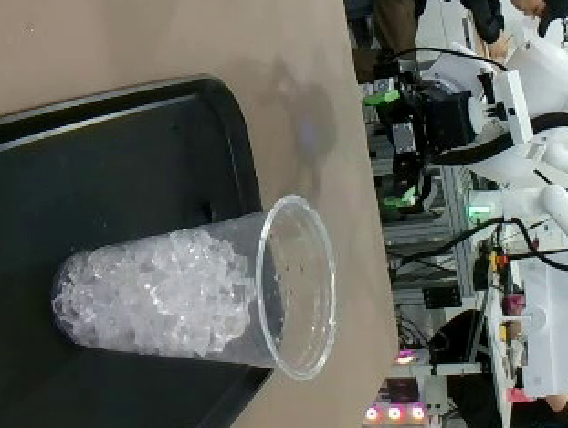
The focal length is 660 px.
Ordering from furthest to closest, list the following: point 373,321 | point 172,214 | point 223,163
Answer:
point 373,321 → point 223,163 → point 172,214

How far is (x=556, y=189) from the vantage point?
237.0 centimetres

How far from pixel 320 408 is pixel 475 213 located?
76.76 inches

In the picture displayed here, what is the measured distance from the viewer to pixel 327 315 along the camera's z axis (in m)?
0.361

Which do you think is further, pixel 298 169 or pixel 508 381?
pixel 508 381

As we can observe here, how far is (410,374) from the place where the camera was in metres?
2.841

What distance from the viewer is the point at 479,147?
0.740m

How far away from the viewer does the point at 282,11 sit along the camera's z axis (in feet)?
2.285

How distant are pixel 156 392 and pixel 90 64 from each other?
22.9cm

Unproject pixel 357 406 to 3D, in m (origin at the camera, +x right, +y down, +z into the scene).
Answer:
(0.090, 0.246, 0.814)

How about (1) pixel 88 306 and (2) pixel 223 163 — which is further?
(2) pixel 223 163

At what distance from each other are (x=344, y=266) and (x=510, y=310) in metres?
2.111

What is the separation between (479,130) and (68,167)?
0.473m

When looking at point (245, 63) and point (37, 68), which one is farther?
point (245, 63)

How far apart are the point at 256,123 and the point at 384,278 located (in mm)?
419

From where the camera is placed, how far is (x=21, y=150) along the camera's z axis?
1.170ft

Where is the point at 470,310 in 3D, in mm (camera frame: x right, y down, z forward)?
(901, 467, 3086)

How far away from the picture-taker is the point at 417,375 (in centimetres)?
285.3

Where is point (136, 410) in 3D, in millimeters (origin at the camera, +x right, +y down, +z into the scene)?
(-104, 132, 431)

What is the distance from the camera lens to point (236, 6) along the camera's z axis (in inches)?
23.73

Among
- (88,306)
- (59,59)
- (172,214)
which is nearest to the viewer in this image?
(88,306)

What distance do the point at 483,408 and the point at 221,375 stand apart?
2.646m

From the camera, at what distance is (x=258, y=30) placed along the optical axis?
2.107 feet
